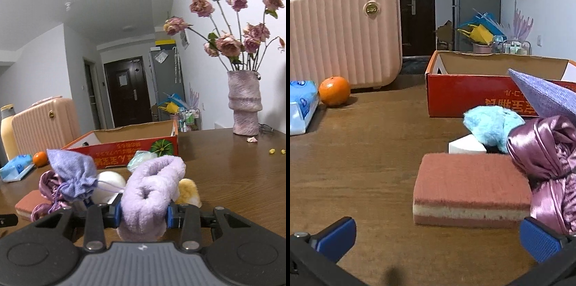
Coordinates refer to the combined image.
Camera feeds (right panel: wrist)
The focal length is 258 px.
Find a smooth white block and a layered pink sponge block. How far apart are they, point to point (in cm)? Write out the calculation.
Smooth white block: pixel (464, 144), depth ≈ 28.8 cm
Layered pink sponge block: pixel (471, 189), depth ≈ 20.7 cm
Offset across the image ≈ 4.0 cm
Depth offset = 28.8 - 20.7 = 8.1 cm
Distance = sqrt(offset across the image^2 + depth offset^2) = sqrt(4.0^2 + 8.1^2) = 9.0 cm
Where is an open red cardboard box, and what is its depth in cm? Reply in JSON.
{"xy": [474, 92], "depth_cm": 37.3}
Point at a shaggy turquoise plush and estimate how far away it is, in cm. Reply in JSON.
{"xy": [492, 125], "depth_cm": 28.9}
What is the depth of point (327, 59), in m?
0.474
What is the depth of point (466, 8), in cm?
262.9
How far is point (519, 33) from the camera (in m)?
2.157
